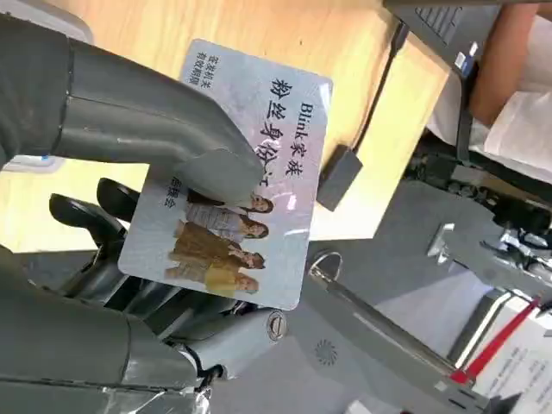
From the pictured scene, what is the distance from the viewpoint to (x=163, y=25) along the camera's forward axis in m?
0.240

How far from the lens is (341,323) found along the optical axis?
1.436 meters

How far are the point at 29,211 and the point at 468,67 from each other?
62.6 cm

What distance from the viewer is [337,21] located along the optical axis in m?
0.360

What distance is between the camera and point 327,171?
44.9cm

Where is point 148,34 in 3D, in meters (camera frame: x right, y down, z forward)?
(-0.082, -0.112, 0.236)

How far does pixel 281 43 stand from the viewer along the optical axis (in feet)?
1.055

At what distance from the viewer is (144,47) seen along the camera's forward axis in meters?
0.238

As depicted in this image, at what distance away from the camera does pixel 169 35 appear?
0.247 metres

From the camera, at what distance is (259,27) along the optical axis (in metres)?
0.296

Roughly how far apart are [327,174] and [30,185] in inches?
12.23

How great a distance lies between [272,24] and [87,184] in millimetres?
192

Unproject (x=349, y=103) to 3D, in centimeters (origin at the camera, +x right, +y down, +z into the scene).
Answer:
(8.4, -12.0, 43.5)

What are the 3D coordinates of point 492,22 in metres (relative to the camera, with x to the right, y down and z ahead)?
(0.329, -0.281, 0.586)

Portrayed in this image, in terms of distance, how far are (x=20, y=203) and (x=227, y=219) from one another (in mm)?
176

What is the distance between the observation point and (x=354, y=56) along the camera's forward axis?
403 millimetres
